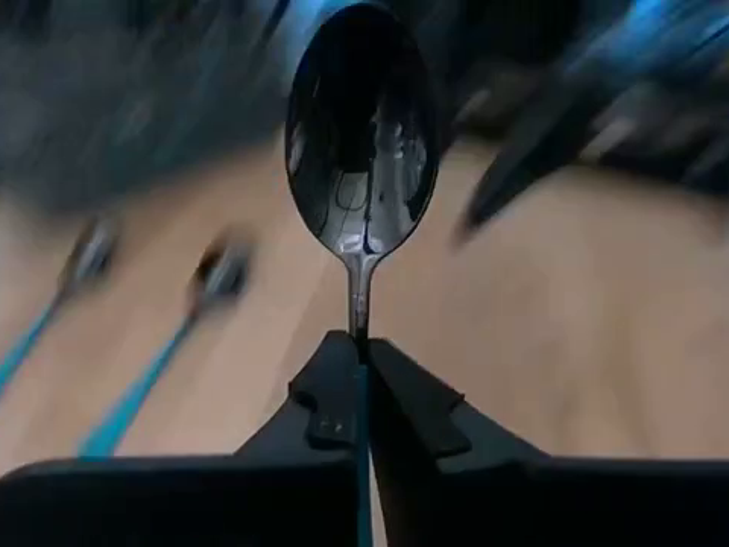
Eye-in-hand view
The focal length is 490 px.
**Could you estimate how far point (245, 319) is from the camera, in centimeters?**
34.0 centimeters

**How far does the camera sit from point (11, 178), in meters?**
0.382 meters

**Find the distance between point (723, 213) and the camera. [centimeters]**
58.6 centimeters

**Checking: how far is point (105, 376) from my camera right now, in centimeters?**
28.5 centimeters

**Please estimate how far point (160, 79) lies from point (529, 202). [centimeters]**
37.6 centimeters

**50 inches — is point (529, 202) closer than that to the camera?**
yes

